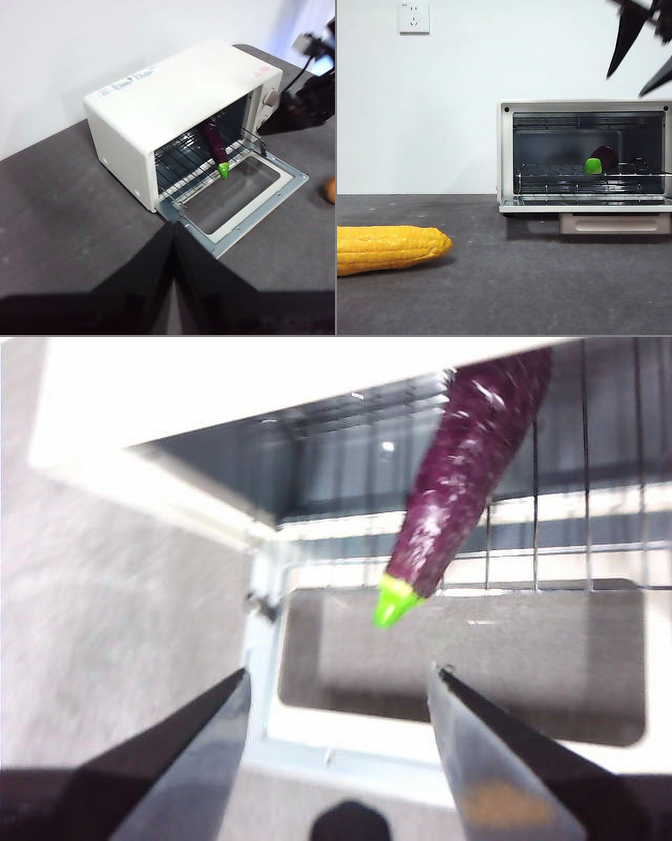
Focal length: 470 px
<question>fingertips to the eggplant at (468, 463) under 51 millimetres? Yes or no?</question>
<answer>No</answer>
